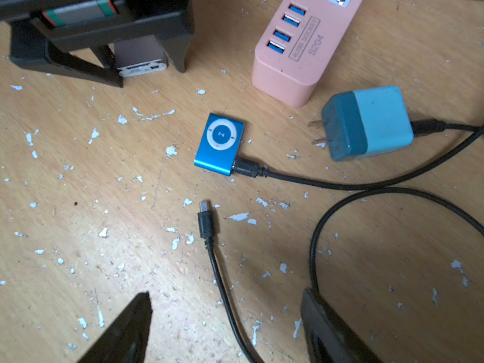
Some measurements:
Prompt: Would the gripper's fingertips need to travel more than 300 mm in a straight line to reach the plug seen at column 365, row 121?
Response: no

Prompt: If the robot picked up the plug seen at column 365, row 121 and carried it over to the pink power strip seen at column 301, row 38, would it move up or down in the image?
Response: up

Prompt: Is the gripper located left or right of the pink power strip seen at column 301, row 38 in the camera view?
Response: left

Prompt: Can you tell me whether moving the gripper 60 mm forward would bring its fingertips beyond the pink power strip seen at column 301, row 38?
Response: no

